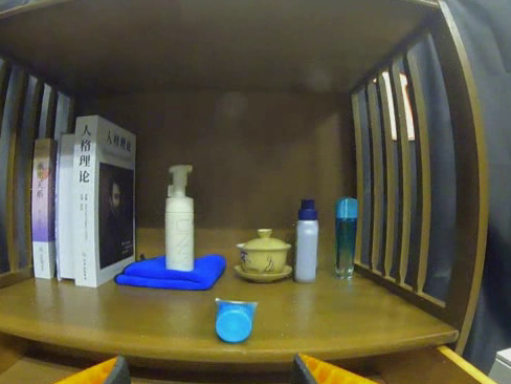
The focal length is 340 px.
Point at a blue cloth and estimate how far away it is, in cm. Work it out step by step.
Position in the image: (143, 273)
Edges: (117, 276), (223, 271)
Apparent size = sqrt((223 - 117)^2 + (276 - 271)^2) = 106 px
Real size: about 15.6 cm
Distance = focal length * real size / apparent size = 340 * 15.6 / 106 = 50.0 cm
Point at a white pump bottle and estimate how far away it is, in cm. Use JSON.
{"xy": [177, 201], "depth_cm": 51.6}
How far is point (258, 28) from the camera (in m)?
0.353
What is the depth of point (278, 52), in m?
0.419
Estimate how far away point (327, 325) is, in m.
0.308
